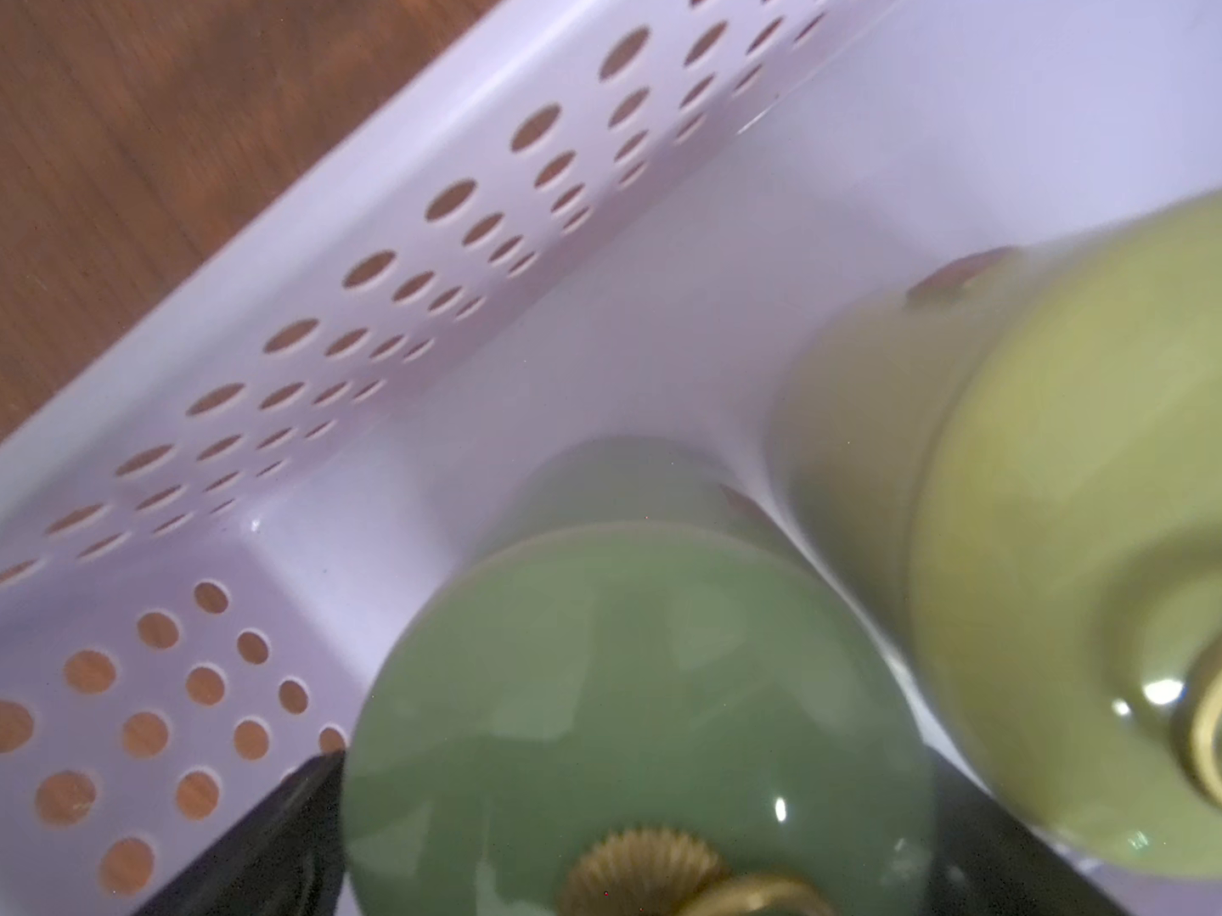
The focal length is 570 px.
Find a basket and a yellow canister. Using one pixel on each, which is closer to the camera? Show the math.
Basket: at (352, 274), depth ≈ 8.3 cm
Yellow canister: at (1146, 450), depth ≈ 6.1 cm
Compare the depths: 6.1 < 8.3
Closer: yellow canister
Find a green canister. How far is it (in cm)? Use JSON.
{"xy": [618, 679], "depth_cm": 6.7}
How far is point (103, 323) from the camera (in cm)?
15.0
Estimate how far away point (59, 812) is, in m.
0.097
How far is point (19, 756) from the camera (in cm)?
9.6
